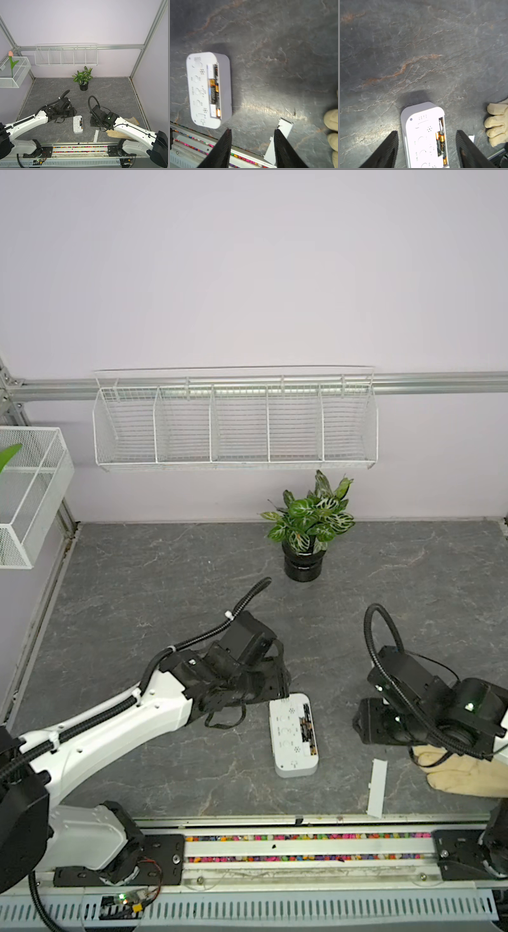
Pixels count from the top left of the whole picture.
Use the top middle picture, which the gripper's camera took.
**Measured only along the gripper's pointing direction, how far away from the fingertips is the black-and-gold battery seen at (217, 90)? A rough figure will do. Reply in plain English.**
The remaining forward travel before the fingers are even with the black-and-gold battery seen at (217, 90) is 3in.

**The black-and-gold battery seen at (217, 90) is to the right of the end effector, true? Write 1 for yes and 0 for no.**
0

